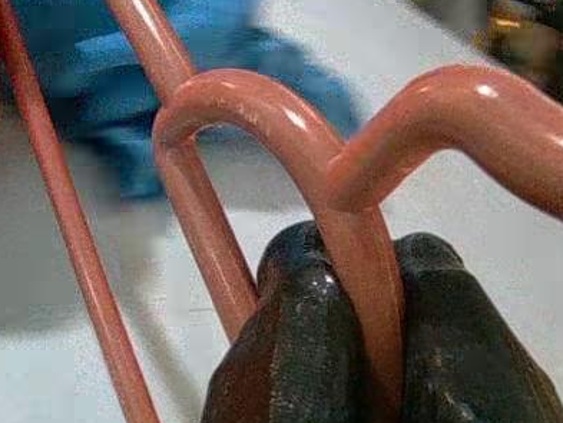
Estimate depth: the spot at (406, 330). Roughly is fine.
70 mm
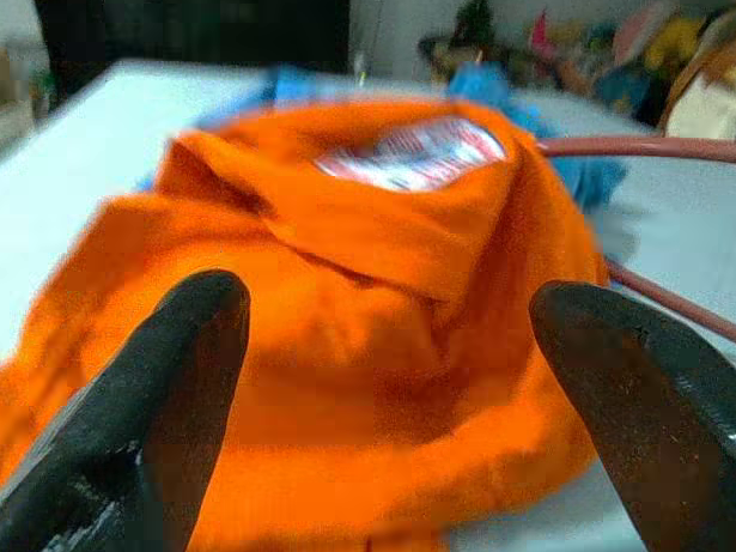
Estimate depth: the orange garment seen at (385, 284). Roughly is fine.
177 mm
